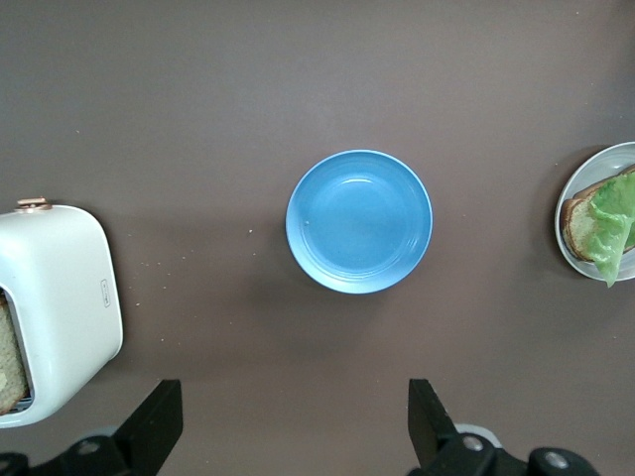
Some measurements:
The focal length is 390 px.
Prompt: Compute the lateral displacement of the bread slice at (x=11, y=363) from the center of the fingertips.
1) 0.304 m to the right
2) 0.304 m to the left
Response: 2) 0.304 m to the left

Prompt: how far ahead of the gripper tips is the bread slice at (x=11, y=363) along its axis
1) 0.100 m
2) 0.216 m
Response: 2) 0.216 m

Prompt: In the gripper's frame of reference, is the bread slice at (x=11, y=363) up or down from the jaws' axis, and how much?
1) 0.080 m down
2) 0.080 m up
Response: 1) 0.080 m down

